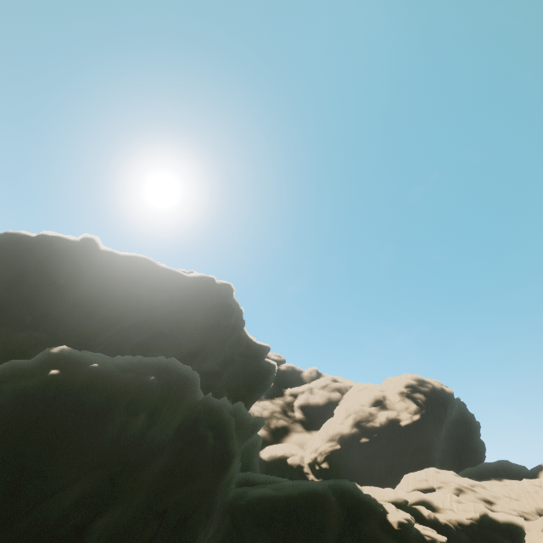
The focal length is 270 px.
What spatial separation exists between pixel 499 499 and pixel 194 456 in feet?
185

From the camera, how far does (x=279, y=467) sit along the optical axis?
66.1 m

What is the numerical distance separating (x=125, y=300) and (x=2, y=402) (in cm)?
2231

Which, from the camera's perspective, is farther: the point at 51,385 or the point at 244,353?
the point at 244,353

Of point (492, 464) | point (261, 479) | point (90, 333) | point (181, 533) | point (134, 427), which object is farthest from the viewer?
point (492, 464)

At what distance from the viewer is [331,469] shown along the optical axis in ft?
207

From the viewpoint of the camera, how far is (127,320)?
31.2m

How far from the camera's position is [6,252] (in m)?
31.2

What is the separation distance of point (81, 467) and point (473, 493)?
189 feet

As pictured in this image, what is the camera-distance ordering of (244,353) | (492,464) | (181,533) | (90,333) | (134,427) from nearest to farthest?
(181,533), (134,427), (90,333), (244,353), (492,464)

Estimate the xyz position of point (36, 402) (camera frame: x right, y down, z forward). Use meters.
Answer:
(-9.88, 5.50, 11.40)

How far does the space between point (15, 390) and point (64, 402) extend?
2054mm

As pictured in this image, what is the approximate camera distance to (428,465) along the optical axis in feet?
200

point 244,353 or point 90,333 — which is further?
point 244,353

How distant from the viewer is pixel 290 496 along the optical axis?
15.9 meters

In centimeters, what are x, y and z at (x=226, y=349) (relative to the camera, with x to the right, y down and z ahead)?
(-714, 1245, 4353)

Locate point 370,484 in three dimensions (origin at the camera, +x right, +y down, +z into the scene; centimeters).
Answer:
(2219, 4789, 6094)

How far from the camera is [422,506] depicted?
22.7m

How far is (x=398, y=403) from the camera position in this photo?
2810 inches

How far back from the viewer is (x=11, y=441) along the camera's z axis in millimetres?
10336

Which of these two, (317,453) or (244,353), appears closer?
(244,353)

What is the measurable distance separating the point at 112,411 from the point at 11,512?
163 inches

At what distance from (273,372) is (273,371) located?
38 cm
